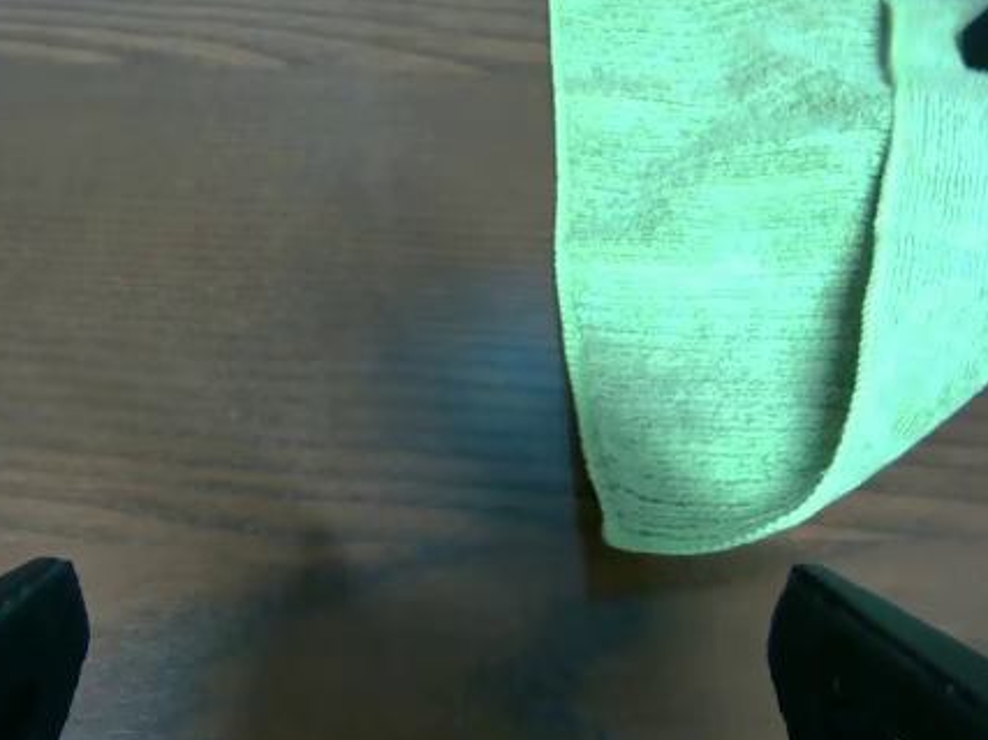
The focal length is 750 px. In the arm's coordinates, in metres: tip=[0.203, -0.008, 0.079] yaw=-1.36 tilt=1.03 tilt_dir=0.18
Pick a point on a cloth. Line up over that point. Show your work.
Cloth: pixel (928, 241)
Going straight down, the gripper lands at: (399, 695)
Gap right in the image ~ 0.142 m
Gap up in the image ~ 0.109 m
Image right, in the arm's axes = (cos(yaw), sin(yaw)) = (cos(-1.36), sin(-1.36)) = (0.209, -0.978)
Image up, in the arm's axes = (-sin(yaw), cos(yaw)) = (0.978, 0.209)
Move = gap right * image right + gap up * image up = 0.142 * (0.209, -0.978) + 0.109 * (0.978, 0.209) = (0.136, -0.116) m
Goal = tip + move = (0.203, -0.008) + (0.136, -0.116) = (0.339, -0.124) m
Distance to move = sqrt(0.136**2 + (-0.116)**2) = 0.179 m
Already lined up (within 0.02 m)? 0.179 >= 0.02, so no
